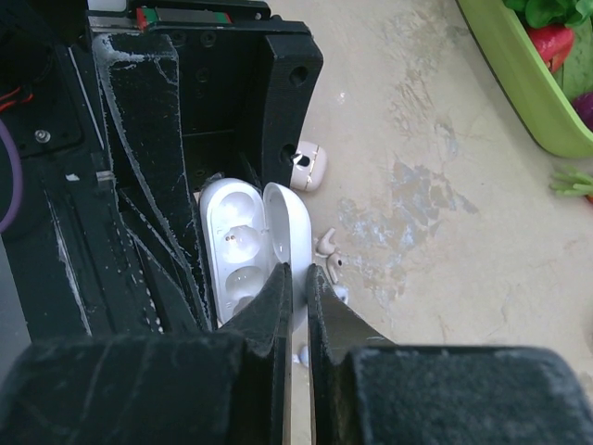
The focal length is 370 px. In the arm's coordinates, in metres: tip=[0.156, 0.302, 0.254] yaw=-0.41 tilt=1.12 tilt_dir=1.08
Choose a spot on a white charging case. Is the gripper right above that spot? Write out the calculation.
White charging case: pixel (254, 234)
Where the gripper would land: (267, 299)
Offset right in the image ≈ -0.019 m
Offset up in the image ≈ 0.016 m
Image right, in the arm's axes = (cos(yaw), sin(yaw)) = (cos(-0.41), sin(-0.41)) = (0.917, -0.399)
Image up, in the arm's axes = (-sin(yaw), cos(yaw)) = (0.399, 0.917)
Move = offset right × image right + offset up × image up = -0.019 × (0.917, -0.399) + 0.016 × (0.399, 0.917) = (-0.011, 0.022) m
New position = tip + move = (0.156, 0.302) + (-0.011, 0.022) = (0.145, 0.324) m
Length of the move = √((-0.011)² + 0.022²) = 0.025 m
Lined up (within 0.02 m)? 0.025 ≥ 0.02, so no
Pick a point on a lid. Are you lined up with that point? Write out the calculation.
Lid: pixel (287, 215)
Where the gripper would land: (267, 299)
Offset right in the image ≈ -0.007 m (measured parallel to the ground, though from here the point appears right of the landing spot)
Offset up in the image ≈ 0.020 m
Image right, in the arm's axes = (cos(yaw), sin(yaw)) = (cos(-0.41), sin(-0.41)) = (0.917, -0.399)
Image up, in the arm's axes = (-sin(yaw), cos(yaw)) = (0.399, 0.917)
Move = offset right × image right + offset up × image up = -0.007 × (0.917, -0.399) + 0.020 × (0.399, 0.917) = (0.002, 0.021) m
New position = tip + move = (0.156, 0.302) + (0.002, 0.021) = (0.158, 0.323) m
Length of the move = √(0.002² + 0.021²) = 0.021 m
Lined up (within 0.02 m)? 0.021 ≥ 0.02, so no
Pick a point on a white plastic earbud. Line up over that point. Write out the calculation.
White plastic earbud: pixel (334, 260)
Where the gripper would land: (267, 299)
Offset right in the image ≈ 0.069 m
Offset up in the image ≈ 0.040 m
Image right, in the arm's axes = (cos(yaw), sin(yaw)) = (cos(-0.41), sin(-0.41)) = (0.917, -0.399)
Image up, in the arm's axes = (-sin(yaw), cos(yaw)) = (0.399, 0.917)
Move = offset right × image right + offset up × image up = 0.069 × (0.917, -0.399) + 0.040 × (0.399, 0.917) = (0.079, 0.009) m
New position = tip + move = (0.156, 0.302) + (0.079, 0.009) = (0.235, 0.311) m
Length of the move = √(0.079² + 0.009²) = 0.080 m
Already lined up (within 0.02 m)? 0.080 ≥ 0.02, so no
